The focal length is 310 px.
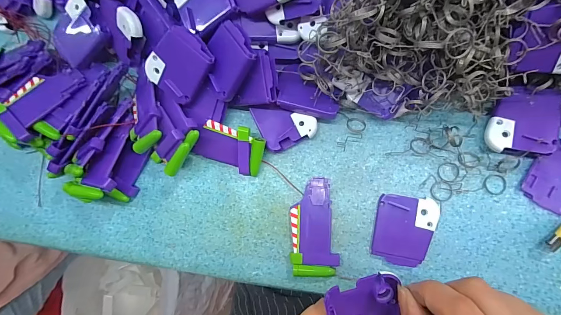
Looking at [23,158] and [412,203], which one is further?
[23,158]

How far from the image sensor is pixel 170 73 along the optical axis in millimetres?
293

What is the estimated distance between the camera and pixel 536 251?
247 mm

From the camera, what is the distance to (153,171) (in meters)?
0.33

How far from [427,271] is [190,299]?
56.2 cm

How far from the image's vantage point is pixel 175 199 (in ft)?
1.05

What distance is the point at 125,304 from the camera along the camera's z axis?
28.69 inches

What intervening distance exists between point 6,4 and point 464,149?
496 millimetres

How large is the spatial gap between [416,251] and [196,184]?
0.22 meters

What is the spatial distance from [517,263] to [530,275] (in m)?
0.01

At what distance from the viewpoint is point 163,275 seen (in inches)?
26.30

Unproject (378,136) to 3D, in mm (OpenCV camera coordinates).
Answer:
(94, -20, 288)

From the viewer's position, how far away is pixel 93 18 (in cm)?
31.4

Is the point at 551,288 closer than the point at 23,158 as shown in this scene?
Yes

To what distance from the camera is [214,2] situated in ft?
0.89

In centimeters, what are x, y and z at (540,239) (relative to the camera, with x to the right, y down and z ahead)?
(22.2, 7.0, 24.7)

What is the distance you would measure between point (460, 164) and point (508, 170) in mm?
40

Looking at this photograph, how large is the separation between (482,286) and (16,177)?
453 millimetres

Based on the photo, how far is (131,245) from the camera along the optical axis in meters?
0.32

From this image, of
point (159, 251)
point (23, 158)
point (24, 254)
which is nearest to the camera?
point (159, 251)

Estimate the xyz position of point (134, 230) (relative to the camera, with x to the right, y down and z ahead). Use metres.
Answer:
(-0.149, 0.075, 0.324)

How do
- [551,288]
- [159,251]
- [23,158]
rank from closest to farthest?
[551,288], [159,251], [23,158]
